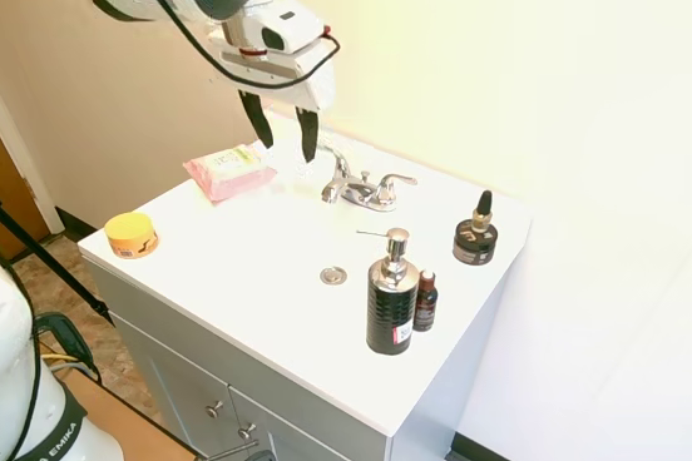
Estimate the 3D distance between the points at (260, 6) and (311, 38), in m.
0.066
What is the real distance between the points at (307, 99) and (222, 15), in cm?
14.8
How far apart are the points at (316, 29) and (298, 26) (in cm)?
2.5
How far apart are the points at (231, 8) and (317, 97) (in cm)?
14.4
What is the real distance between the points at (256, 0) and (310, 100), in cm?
12.3
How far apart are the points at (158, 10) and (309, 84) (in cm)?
17.7
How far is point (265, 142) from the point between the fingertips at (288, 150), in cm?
4.1
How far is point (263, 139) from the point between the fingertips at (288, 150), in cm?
4.3
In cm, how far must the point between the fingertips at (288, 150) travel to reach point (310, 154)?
5.1
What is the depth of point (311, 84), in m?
0.608
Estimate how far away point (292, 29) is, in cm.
57.1
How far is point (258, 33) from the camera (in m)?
0.582
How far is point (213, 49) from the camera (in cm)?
67.6
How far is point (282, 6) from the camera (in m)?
0.589
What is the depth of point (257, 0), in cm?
56.7
